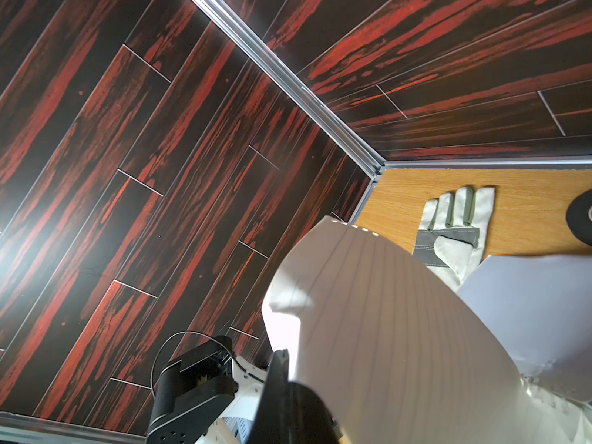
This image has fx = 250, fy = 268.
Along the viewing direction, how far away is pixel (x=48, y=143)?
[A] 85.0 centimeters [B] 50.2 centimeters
B
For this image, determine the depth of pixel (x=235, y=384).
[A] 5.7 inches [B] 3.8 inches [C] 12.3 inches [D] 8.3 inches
C
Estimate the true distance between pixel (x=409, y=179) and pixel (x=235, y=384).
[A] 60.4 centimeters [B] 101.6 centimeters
A
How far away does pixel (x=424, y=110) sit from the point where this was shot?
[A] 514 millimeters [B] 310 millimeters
A
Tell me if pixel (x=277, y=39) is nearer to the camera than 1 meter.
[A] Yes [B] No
A
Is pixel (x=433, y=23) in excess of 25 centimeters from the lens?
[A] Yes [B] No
A
